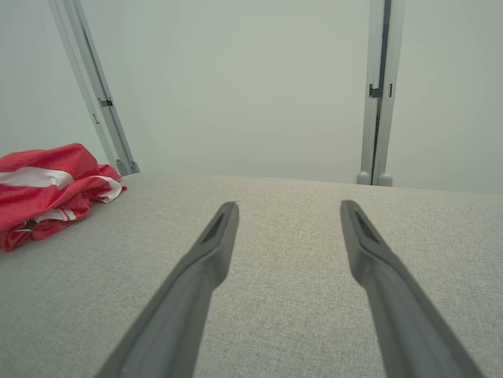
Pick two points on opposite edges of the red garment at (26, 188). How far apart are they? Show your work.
True span: about 13.9 cm
Edges: (14, 153), (44, 238)
Span in the image = sqrt((44 - 14)^2 + (238 - 153)^2) = 90 px
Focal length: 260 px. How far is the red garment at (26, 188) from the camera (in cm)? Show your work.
Distance = focal length * true span / span in the image = 260 * 13.9 / 90 = 40.2 cm
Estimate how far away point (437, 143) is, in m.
0.72
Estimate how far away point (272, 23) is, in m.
0.72
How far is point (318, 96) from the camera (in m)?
0.77
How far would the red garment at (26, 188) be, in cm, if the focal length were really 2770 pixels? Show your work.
Distance = focal length * true span / span in the image = 2770 * 13.9 / 90 = 427.8 cm
